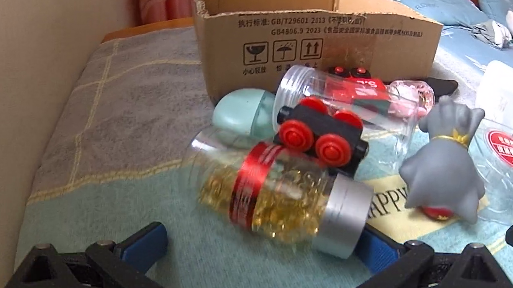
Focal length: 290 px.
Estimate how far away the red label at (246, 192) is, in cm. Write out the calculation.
Physical span ~ 4.2 cm
Edges: (234, 222), (268, 144)
Apparent span = sqrt((268 - 234)**2 + (222 - 144)**2) = 85 px
Distance from the camera = focal length * physical span / apparent span = 290 * 4.2 / 85 = 14.3 cm
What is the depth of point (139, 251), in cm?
11.0
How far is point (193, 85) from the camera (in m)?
0.262
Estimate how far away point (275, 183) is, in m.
0.130
